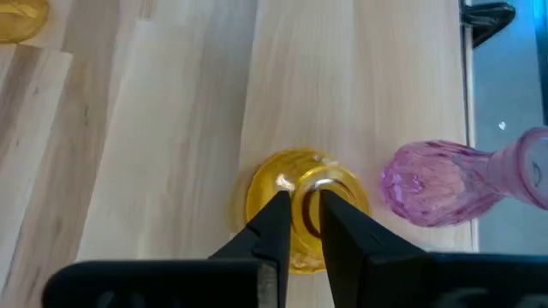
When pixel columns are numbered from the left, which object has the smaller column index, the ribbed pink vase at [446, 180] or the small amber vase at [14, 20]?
the small amber vase
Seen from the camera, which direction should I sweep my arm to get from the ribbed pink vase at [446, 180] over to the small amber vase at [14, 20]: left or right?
left
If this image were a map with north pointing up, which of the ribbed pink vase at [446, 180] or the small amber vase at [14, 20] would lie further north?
the small amber vase
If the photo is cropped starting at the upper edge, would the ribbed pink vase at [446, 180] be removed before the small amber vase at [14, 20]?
no
